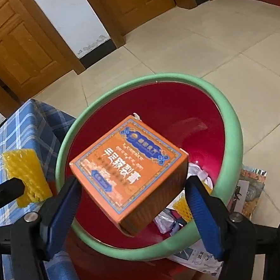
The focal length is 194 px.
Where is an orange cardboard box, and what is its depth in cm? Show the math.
Pixel: (131, 171)
Edges: (96, 205), (168, 140)
Size in pixels = √((168 − 96)² + (205 − 140)²) = 97 px
Real size ≈ 5.0 cm
Depth = focal length × real size / size in pixels = 194 × 5.0 / 97 = 10.0 cm
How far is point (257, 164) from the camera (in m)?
0.60
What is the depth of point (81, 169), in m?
0.10
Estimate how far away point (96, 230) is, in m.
0.23
